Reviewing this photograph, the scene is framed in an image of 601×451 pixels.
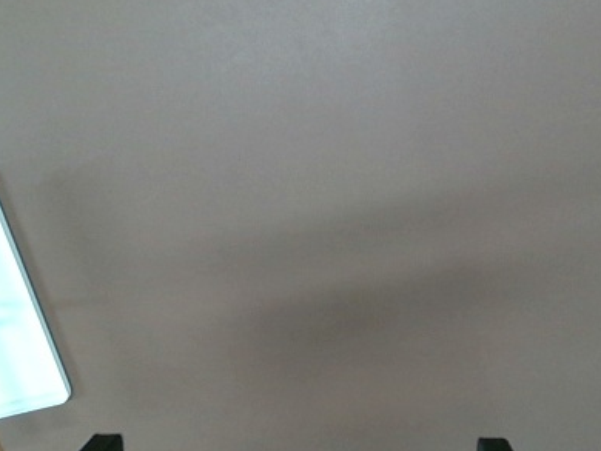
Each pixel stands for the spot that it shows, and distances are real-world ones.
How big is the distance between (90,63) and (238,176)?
0.532 feet

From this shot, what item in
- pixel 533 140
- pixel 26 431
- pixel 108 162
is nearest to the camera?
pixel 533 140

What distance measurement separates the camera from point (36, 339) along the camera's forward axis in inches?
23.53

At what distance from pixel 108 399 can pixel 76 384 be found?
3.5 centimetres

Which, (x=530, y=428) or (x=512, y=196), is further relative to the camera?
(x=530, y=428)

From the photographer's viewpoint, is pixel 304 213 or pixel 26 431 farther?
pixel 26 431

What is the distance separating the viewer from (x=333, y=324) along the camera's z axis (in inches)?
22.28

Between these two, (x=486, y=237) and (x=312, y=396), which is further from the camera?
(x=312, y=396)

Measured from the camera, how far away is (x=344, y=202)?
0.541 m

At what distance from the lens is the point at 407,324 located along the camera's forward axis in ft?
1.833

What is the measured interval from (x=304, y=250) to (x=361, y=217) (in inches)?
2.39

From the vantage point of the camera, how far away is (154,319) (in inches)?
22.95

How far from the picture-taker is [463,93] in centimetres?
51.0

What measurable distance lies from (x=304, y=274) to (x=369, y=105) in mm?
166

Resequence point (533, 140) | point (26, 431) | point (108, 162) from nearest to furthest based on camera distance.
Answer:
point (533, 140) → point (108, 162) → point (26, 431)

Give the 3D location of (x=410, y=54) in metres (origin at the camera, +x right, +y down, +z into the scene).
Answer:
(0.095, -0.147, 0.508)

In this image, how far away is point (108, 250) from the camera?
1.878ft

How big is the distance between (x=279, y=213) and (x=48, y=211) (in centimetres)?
21.6

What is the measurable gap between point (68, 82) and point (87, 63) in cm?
2.4

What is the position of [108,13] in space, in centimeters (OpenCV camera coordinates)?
(-16.5, -18.4, 52.6)

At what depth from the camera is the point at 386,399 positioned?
57.7 centimetres

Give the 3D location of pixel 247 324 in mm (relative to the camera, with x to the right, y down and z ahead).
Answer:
(-50, 94, 574)

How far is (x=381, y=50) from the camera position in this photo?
50.9 cm
